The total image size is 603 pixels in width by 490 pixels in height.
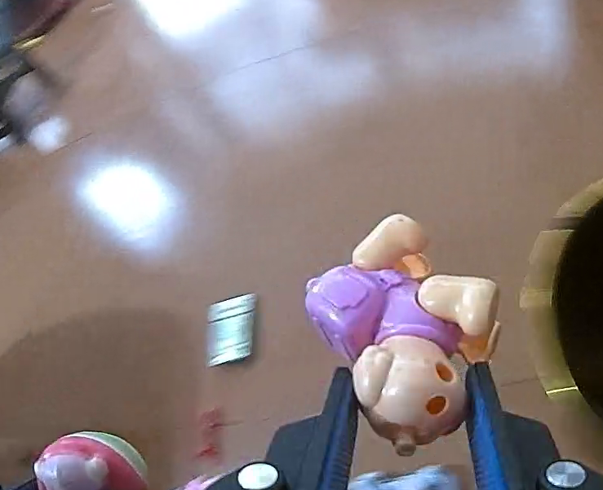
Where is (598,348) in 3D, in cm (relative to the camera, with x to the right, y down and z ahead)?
(31.0, 11.1, 45.4)

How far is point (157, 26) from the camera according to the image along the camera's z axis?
1.486 meters

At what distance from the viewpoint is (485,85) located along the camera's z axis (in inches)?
30.52

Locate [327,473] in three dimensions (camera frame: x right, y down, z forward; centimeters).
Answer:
(0.3, 4.1, 8.5)

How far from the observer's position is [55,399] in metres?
0.812

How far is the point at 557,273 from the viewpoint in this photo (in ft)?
1.055

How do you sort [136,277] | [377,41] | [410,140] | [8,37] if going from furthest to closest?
[8,37], [377,41], [136,277], [410,140]

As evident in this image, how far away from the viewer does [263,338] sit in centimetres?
69.0

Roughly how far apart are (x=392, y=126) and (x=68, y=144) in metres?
0.959

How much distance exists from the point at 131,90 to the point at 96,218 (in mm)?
448

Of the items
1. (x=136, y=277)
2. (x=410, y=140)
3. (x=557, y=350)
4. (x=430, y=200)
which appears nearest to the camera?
(x=557, y=350)

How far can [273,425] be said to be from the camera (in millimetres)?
617

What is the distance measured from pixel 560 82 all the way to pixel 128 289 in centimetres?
82.4

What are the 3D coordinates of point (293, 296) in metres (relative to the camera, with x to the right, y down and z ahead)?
(-0.012, 0.072, 0.707)

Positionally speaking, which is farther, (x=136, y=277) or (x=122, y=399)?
(x=136, y=277)

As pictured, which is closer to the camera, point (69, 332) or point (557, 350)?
point (557, 350)

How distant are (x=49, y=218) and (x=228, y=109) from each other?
0.526m

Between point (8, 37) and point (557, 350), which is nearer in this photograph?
point (557, 350)

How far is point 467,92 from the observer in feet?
2.561

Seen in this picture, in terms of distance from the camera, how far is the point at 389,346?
112 millimetres

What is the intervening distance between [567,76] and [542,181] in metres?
0.237

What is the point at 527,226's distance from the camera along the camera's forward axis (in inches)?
24.05

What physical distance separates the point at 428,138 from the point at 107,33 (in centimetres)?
148.7
